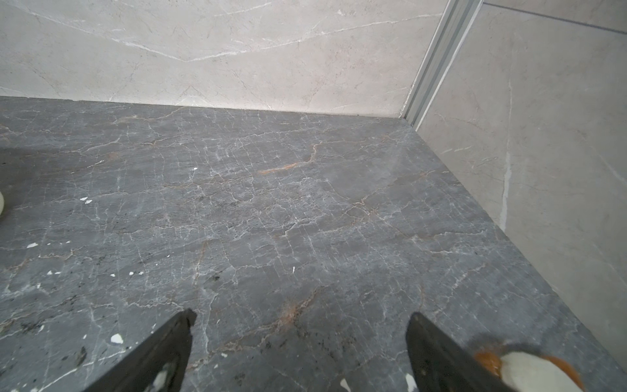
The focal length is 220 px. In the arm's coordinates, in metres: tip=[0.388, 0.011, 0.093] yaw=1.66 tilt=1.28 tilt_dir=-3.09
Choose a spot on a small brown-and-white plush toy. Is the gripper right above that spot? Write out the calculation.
Small brown-and-white plush toy: pixel (529, 371)
Going straight down, the gripper lands at: (292, 369)
Offset right in the image: about 0.156 m
Offset up in the image: about -0.002 m
Image right, in the arm's axes = (cos(yaw), sin(yaw)) = (cos(1.66), sin(1.66)) = (-0.089, 0.996)
Image up, in the arm's axes = (-sin(yaw), cos(yaw)) = (-0.996, -0.089)
Move = offset right * image right + offset up * image up = 0.156 * (-0.089, 0.996) + (-0.002) * (-0.996, -0.089) = (-0.012, 0.156) m
Target = tip + move = (0.388, 0.011) + (-0.012, 0.156) = (0.376, 0.167) m
Distance to move = sqrt((-0.012)^2 + 0.156^2) = 0.156 m
Lined up (within 0.02 m)? 0.156 >= 0.02, so no
